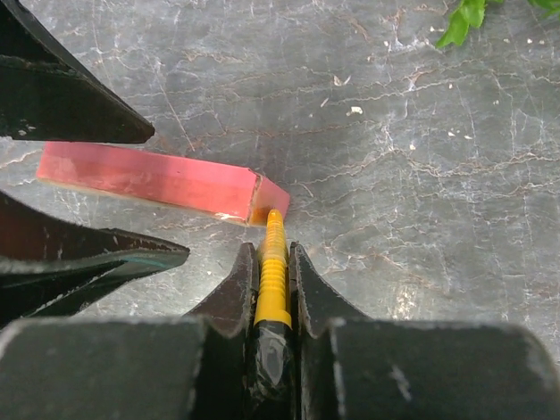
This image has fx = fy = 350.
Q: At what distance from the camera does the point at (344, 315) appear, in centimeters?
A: It's about 8.2 centimeters away.
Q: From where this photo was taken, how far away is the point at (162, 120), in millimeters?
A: 272 millimeters or so.
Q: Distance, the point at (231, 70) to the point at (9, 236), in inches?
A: It's about 8.5 inches.
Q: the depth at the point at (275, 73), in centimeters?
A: The camera is 25.7 centimeters from the point at (275, 73).
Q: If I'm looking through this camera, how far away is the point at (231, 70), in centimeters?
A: I'd say 26.4 centimeters.
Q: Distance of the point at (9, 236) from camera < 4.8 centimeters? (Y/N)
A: N
